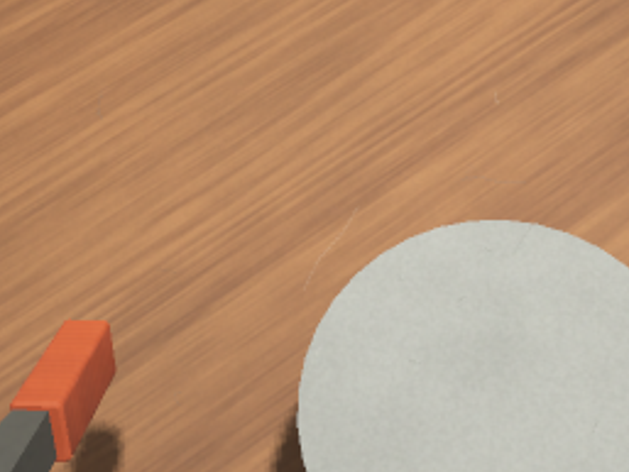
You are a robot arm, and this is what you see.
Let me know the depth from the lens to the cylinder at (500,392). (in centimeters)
13.8 cm
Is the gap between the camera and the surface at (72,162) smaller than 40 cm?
Yes
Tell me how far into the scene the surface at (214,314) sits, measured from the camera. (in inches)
7.8 in
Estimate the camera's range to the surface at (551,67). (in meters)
0.212 m
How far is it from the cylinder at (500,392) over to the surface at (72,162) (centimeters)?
11.5 cm
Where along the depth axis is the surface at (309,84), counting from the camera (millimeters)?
217 mm
